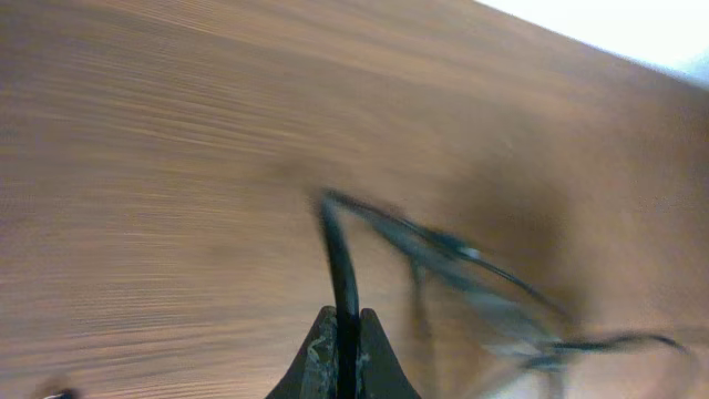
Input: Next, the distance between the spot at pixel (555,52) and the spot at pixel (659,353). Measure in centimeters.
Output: 42.9 centimeters
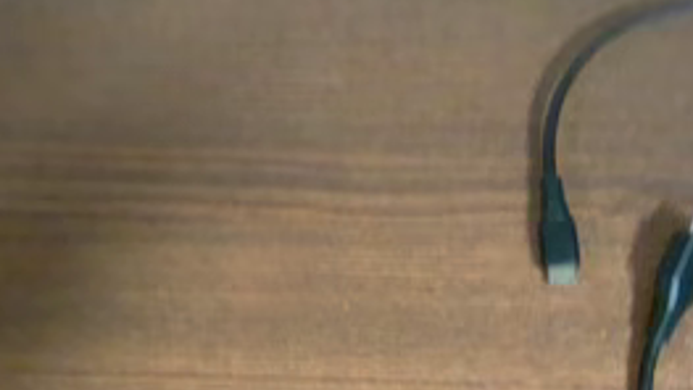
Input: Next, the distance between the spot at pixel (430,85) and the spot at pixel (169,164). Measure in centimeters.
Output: 12.5 centimeters
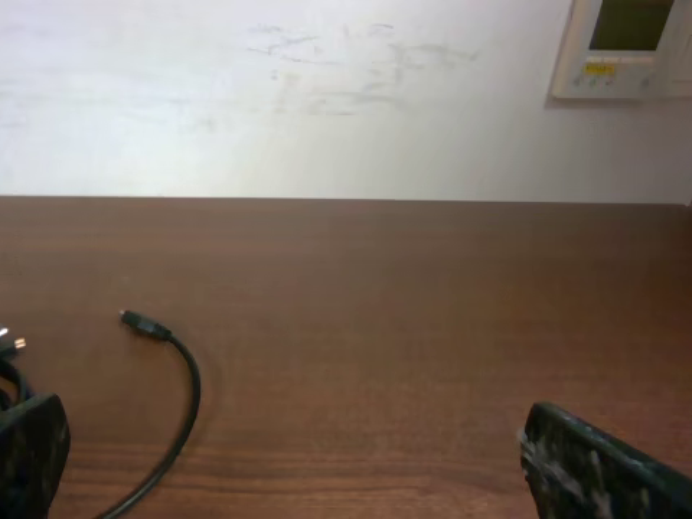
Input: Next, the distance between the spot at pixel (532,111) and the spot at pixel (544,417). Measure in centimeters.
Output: 58.6 centimeters
